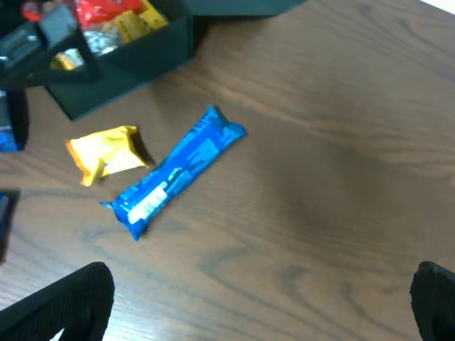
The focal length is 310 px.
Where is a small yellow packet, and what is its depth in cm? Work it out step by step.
Pixel: (102, 153)
Opposite edges: (75, 164), (133, 147)
Span in pixels = sqrt((133 - 75)^2 + (164 - 147)^2) = 60 px
Physical span: about 6.7 cm
Depth = focal length * physical span / span in pixels = 310 * 6.7 / 60 = 34.6 cm
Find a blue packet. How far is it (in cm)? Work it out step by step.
Pixel: (139, 203)
Opposite edges: (119, 221), (228, 121)
Span in pixels = sqrt((228 - 119)^2 + (221 - 121)^2) = 148 px
Physical span: about 17.2 cm
Depth = focal length * physical span / span in pixels = 310 * 17.2 / 148 = 36.0 cm
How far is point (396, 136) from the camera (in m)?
0.47
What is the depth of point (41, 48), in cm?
18.4
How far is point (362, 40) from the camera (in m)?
0.52
